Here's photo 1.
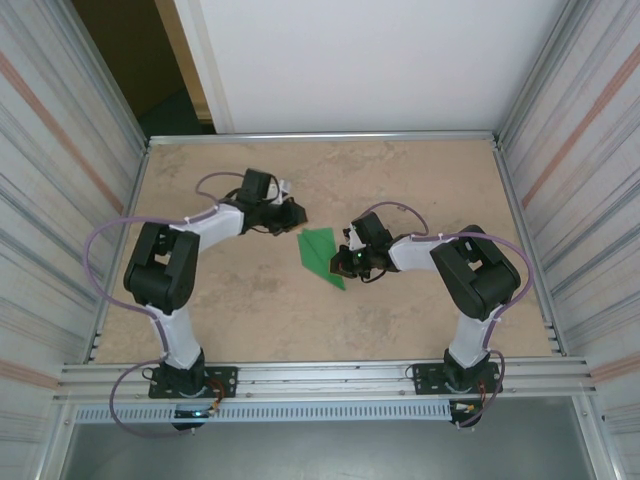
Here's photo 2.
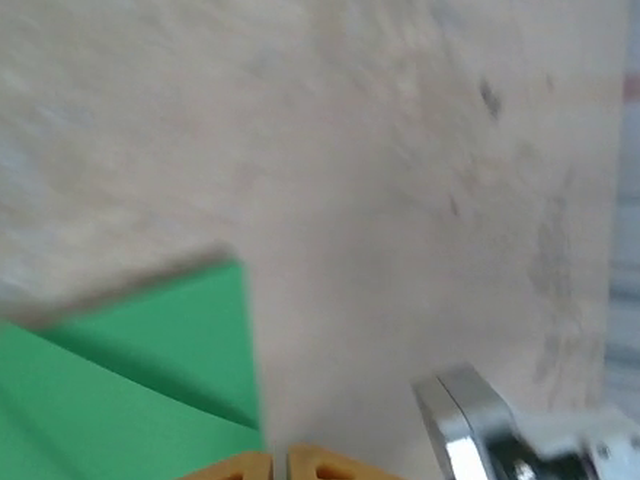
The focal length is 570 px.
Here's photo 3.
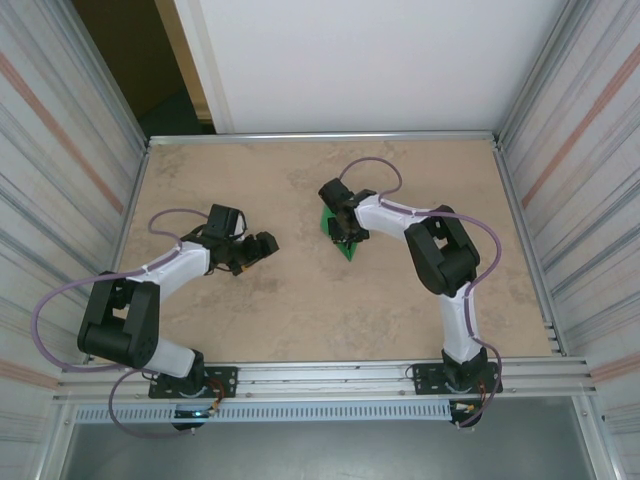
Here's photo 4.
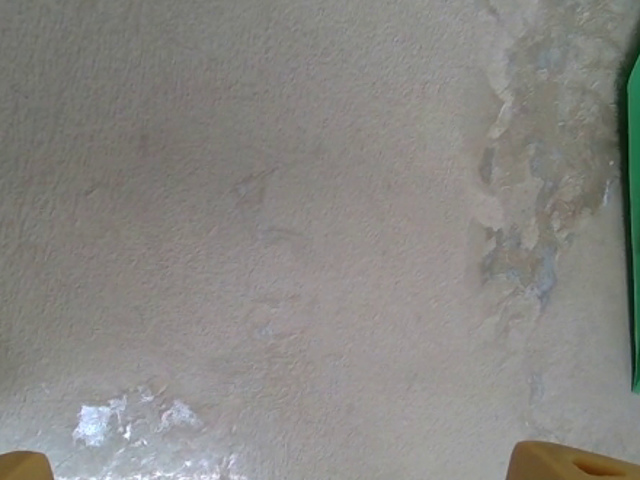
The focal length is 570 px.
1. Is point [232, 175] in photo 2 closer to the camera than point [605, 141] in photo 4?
yep
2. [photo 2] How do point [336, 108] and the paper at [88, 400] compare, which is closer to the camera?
paper at [88, 400]
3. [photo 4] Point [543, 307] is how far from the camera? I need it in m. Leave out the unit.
0.210
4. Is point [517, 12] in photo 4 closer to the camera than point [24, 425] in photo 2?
nope
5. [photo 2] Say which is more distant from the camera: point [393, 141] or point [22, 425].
point [393, 141]
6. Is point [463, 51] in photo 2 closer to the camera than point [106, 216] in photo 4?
nope
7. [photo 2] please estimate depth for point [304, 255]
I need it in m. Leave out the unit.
0.213
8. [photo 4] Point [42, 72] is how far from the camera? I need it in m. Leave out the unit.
0.102
